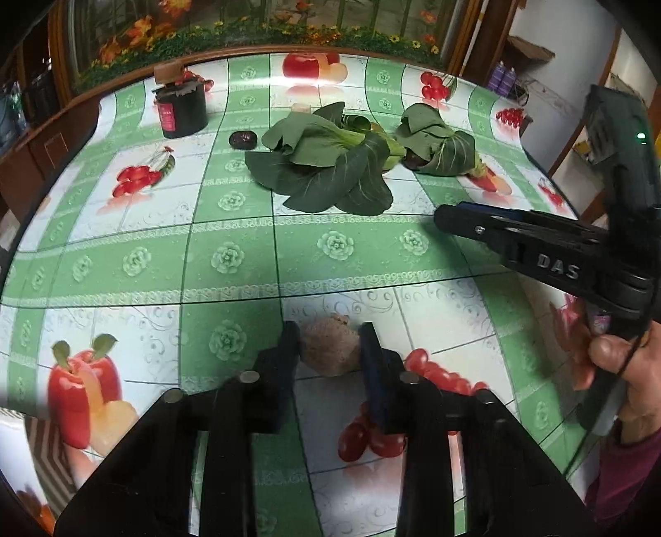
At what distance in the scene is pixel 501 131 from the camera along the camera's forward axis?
1.151 feet

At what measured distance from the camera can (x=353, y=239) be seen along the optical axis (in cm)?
16.8

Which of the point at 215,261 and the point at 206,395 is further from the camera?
the point at 215,261

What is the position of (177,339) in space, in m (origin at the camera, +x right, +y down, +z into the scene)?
(-0.080, 0.037, 0.116)

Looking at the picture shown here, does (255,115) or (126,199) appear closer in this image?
(126,199)

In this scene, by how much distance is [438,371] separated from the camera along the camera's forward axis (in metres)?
0.126

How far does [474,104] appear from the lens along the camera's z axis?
1.059 ft

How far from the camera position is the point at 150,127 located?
0.772ft

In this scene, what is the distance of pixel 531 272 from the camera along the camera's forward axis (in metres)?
0.080

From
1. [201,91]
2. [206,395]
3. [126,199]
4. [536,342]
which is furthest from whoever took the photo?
[201,91]

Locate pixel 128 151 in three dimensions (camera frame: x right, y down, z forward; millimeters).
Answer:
(-231, -138, 203)

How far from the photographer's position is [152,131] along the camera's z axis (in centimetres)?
22.7

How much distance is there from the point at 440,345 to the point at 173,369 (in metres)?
0.148

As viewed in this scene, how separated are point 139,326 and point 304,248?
0.113 meters

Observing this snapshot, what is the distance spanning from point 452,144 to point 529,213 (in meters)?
0.111

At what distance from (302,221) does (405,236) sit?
0.074 m

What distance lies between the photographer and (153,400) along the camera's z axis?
0.096 meters

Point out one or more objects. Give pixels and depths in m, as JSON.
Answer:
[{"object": "fruit-print tablecloth", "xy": [231, 256], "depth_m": 0.148}, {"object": "dark date", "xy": [243, 139], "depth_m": 0.203}]
